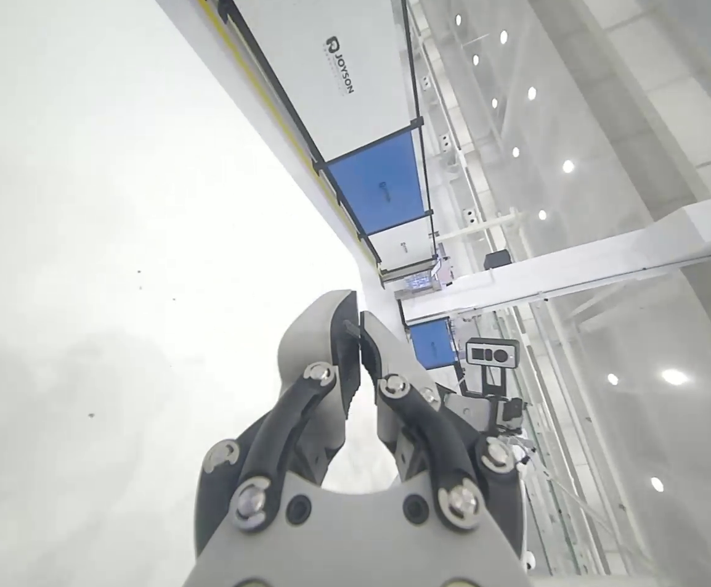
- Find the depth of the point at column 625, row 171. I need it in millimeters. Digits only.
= 2944
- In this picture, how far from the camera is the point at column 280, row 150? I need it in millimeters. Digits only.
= 1871
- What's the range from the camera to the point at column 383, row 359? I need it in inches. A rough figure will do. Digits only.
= 4
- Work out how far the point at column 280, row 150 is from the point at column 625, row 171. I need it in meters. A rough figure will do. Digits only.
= 3.48
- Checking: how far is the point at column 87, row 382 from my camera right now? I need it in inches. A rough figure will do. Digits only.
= 6
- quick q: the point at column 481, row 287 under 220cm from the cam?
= No
